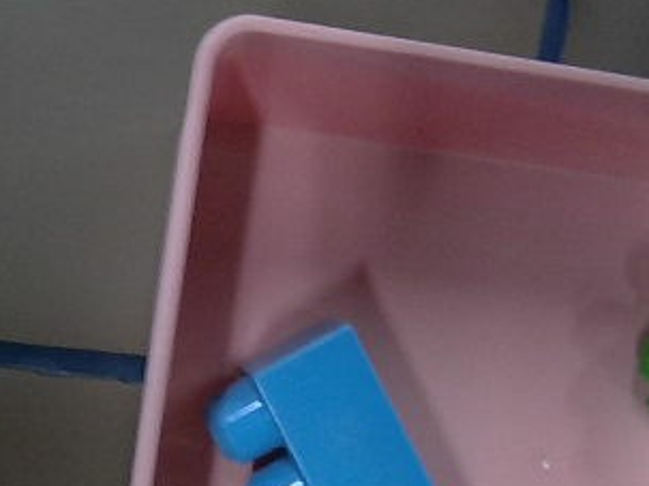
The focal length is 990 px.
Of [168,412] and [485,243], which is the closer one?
[168,412]

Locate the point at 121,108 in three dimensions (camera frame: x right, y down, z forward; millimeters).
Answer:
(-72, -48, 350)

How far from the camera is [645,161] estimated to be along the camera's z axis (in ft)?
1.21

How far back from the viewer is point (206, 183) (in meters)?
0.35

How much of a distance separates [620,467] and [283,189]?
0.560 ft

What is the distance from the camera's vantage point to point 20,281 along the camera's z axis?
0.34m

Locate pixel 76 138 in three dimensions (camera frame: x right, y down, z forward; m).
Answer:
(-0.087, -0.037, 0.346)

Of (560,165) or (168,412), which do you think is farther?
(560,165)

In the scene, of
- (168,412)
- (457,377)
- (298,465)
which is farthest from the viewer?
(457,377)

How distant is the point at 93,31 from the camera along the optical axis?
34.9cm

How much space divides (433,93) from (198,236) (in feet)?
0.33

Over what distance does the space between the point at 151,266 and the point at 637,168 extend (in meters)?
0.18

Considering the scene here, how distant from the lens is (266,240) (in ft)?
1.18

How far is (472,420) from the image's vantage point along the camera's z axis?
14.91 inches

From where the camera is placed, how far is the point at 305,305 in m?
0.36

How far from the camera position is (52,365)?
34.2cm

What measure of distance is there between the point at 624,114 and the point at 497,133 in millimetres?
48

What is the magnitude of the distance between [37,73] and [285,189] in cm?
9.7

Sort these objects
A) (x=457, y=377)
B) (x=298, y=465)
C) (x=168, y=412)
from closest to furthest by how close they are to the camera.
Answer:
(x=298, y=465), (x=168, y=412), (x=457, y=377)

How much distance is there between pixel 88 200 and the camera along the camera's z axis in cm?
34.6

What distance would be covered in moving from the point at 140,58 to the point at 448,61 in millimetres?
127

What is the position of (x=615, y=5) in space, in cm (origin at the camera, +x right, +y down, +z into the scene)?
(11.1, -9.1, 40.0)

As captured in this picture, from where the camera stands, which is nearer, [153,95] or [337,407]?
[337,407]
